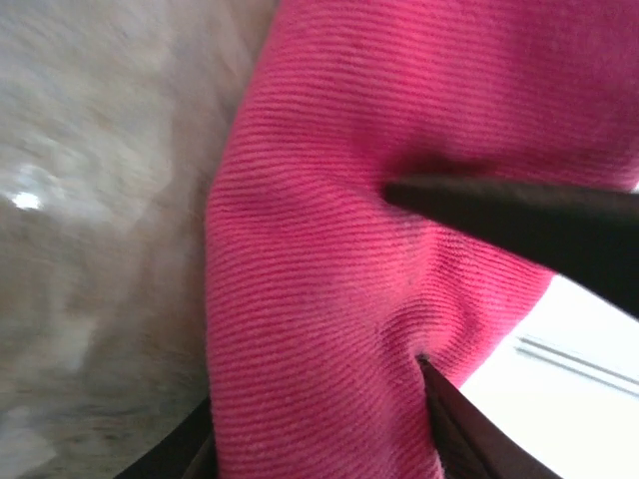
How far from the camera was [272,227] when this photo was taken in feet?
0.209

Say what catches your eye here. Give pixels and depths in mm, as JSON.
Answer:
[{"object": "cloth", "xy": [330, 299], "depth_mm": 65}]

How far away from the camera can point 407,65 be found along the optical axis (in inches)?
2.41

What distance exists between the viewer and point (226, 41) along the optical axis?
0.219 feet

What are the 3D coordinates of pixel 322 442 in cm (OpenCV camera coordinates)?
(0.0, 3.2, 6.2)

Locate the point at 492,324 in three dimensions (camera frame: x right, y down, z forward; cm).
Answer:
(3.8, 1.9, 8.8)

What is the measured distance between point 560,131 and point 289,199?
51mm

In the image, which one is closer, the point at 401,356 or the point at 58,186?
the point at 58,186

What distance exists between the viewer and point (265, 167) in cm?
6.2

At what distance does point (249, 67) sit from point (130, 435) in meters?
0.072

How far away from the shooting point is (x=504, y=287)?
85mm

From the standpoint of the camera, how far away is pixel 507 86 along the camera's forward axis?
67 millimetres

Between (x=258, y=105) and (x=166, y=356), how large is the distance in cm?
5.0

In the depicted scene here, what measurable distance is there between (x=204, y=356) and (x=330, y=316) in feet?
0.112

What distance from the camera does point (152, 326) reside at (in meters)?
0.071

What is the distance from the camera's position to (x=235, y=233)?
0.063 m
